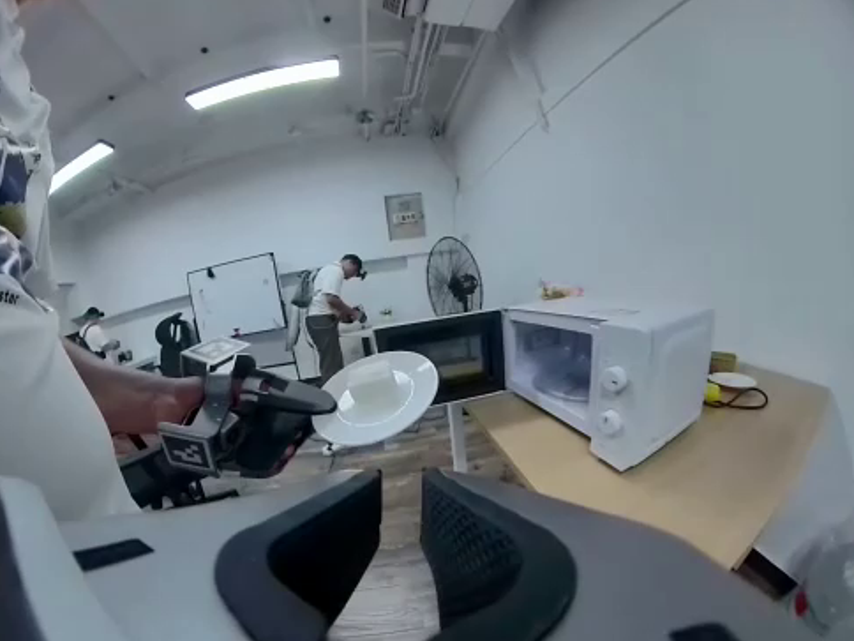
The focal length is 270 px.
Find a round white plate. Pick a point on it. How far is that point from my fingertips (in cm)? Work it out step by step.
Where the fingertips would meet: pixel (385, 459), depth ~ 10.7 cm
Round white plate: pixel (383, 392), depth ~ 30.6 cm
Forward = object depth - fingertip depth = 30.6 - 10.7 = 19.9 cm
Right of the fingertips ~ -1.4 cm
Down from the fingertips ~ 1.5 cm
Distance = sqrt(forward**2 + right**2 + down**2) = sqrt(19.9**2 + (-1.4)**2 + 1.5**2) = 20.0 cm
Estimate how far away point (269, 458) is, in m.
0.262
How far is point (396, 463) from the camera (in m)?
1.587
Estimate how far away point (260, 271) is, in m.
2.824
